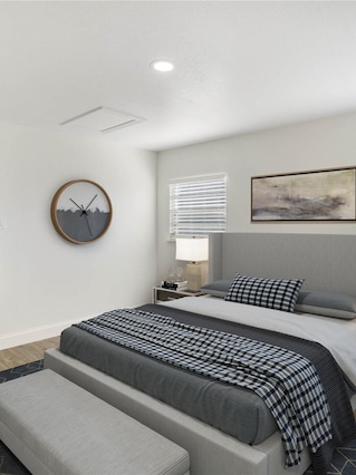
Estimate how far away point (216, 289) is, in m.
3.90
